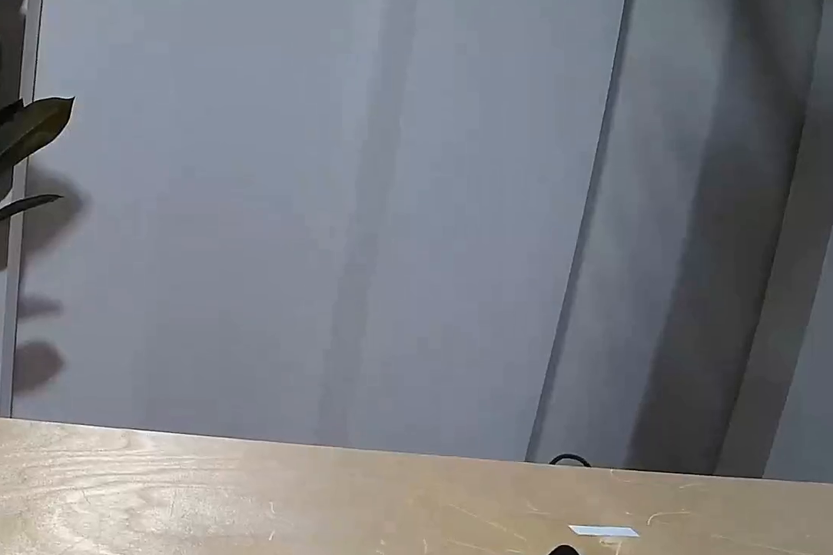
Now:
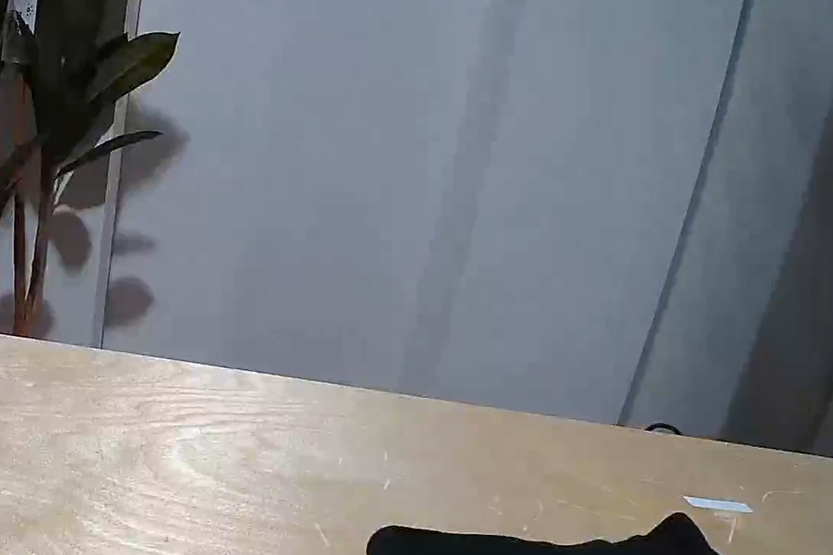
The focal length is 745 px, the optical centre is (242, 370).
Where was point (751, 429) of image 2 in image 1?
[656, 455]
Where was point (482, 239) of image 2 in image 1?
[383, 286]
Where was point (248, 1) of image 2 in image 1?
[143, 65]
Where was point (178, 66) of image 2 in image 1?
[73, 130]
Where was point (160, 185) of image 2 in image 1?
[64, 248]
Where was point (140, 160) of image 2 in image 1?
[42, 223]
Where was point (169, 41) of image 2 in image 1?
[64, 106]
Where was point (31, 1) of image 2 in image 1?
out of view
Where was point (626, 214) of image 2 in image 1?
[518, 255]
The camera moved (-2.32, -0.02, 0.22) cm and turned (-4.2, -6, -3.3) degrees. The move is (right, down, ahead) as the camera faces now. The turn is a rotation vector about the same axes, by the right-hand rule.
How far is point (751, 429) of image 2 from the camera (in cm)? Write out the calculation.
In image 1: (656, 455)
Lens distortion: too large to triangulate
Estimated depth ≈ 205.4 cm
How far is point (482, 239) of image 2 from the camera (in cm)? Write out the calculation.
In image 1: (383, 286)
Lens distortion: small
Without the rotation = (383, 286) rotated by (4.2, 6, 3.3) degrees = (474, 238)
Shift in x = 474 − 482 = -8 px, too small to triangulate
Estimated depth ≈ 165.0 cm
